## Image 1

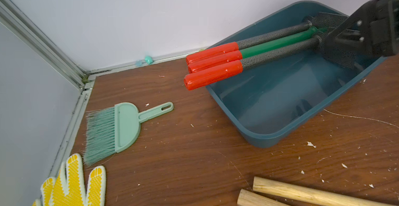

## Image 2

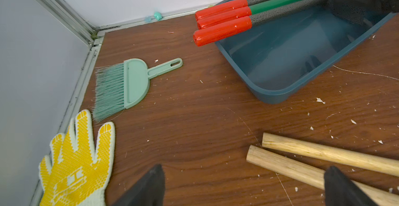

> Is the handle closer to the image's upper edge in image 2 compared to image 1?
Yes.
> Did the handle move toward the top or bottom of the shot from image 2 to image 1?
Bottom.
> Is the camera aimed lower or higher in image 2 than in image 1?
Lower.
